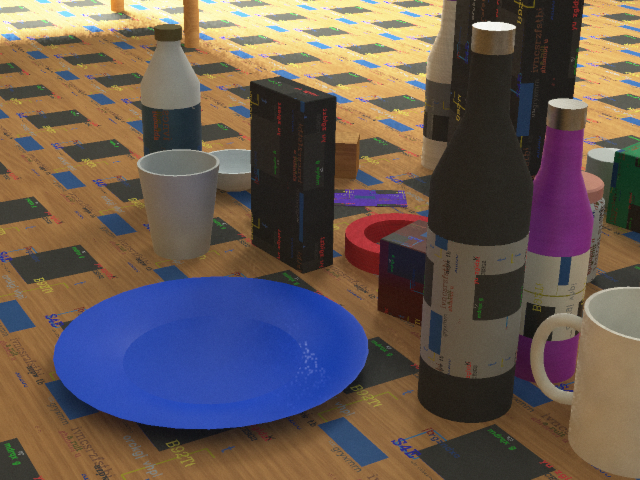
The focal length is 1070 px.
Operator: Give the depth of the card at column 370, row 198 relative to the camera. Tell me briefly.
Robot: It's about 1.273 m away.
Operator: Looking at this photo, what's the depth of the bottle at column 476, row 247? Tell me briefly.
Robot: About 0.773 m.
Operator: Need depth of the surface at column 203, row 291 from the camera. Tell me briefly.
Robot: Roughly 1.007 m.
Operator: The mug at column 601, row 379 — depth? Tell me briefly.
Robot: Approximately 0.755 m.
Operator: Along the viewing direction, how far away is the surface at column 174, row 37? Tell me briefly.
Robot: The surface at column 174, row 37 sits about 1.159 m away.
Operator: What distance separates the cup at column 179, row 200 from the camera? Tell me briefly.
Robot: I'd say 1.069 m.
